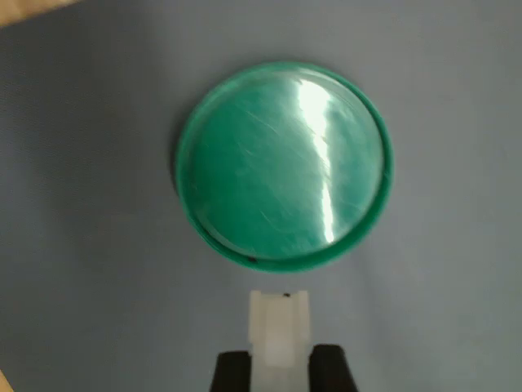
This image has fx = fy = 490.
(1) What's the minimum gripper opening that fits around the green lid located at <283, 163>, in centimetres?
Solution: Something like 8.6 centimetres.
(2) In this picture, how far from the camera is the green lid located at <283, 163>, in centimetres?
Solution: It's roughly 19.9 centimetres from the lens.
